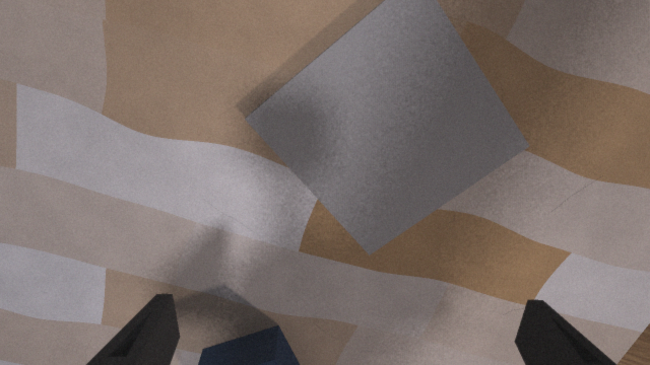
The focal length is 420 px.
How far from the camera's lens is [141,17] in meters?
0.175

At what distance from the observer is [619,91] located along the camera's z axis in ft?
0.635

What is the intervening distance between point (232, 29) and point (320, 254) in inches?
4.71

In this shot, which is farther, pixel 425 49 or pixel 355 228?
pixel 355 228

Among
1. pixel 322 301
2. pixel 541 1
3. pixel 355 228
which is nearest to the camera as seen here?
pixel 541 1

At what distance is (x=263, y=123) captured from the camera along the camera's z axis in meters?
0.190

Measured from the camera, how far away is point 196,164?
0.662ft

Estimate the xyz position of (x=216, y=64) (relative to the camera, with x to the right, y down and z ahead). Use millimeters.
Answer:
(-47, -52, 183)

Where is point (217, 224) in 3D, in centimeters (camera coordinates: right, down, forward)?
(-5.5, 2.2, 21.5)

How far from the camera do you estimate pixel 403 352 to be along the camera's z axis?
0.254 meters

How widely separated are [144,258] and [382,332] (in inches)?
5.53

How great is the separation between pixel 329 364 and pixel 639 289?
0.185 metres

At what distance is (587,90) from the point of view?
0.193 meters

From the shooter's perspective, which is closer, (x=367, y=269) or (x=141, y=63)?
(x=141, y=63)

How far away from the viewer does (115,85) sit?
0.186m

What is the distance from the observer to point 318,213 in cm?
21.4

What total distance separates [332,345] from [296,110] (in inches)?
5.71

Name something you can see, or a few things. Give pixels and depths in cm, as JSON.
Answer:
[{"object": "tile", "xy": [389, 122], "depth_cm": 19.2}]
